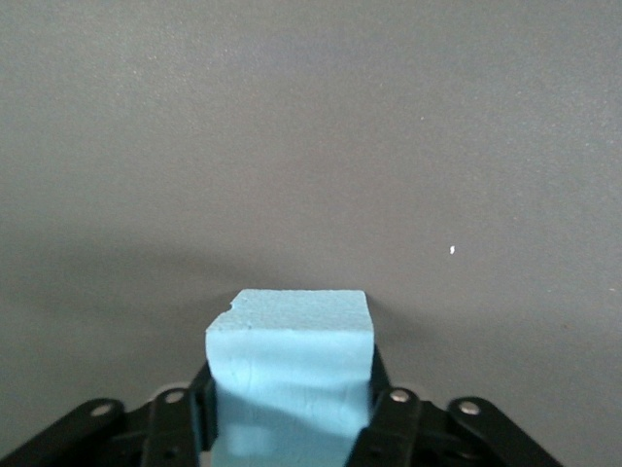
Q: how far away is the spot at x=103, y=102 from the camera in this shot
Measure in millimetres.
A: 178mm.
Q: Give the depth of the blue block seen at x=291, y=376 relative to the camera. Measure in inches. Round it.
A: 5in.
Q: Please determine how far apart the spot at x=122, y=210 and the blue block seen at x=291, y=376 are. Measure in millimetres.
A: 118mm.
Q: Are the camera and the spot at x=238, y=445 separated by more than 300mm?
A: No.
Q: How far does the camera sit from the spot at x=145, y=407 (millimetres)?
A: 115mm.
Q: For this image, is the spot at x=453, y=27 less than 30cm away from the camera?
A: Yes.
